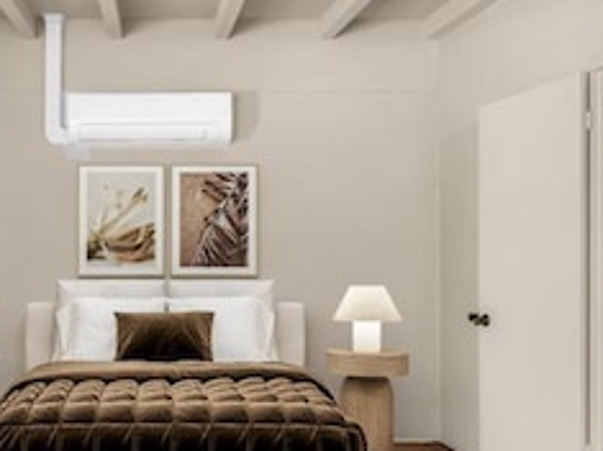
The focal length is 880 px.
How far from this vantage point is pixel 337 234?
619cm

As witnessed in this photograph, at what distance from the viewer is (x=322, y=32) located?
605cm

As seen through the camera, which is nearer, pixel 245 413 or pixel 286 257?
pixel 245 413

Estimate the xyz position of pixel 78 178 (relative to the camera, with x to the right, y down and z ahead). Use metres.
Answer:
(-1.52, -0.32, 5.90)

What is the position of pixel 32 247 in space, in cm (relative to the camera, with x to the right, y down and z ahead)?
(-183, 14, 583)

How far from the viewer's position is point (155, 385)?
14.5 ft

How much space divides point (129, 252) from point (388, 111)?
202cm

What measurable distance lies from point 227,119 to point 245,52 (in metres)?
0.50

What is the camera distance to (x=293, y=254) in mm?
6128

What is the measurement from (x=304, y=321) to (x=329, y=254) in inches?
20.2

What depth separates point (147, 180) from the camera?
596 centimetres

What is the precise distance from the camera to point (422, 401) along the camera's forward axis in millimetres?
6200

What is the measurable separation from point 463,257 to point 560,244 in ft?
4.91

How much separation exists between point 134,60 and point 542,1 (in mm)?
2589

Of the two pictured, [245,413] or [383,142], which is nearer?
[245,413]

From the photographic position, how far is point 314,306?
6128mm

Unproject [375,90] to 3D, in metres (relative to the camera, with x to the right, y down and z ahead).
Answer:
(0.48, -0.91, 6.26)

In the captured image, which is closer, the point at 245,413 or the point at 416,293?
the point at 245,413

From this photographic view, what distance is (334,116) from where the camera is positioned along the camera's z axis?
6211 mm

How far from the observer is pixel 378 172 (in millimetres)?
6245

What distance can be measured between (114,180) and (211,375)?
1.80 metres
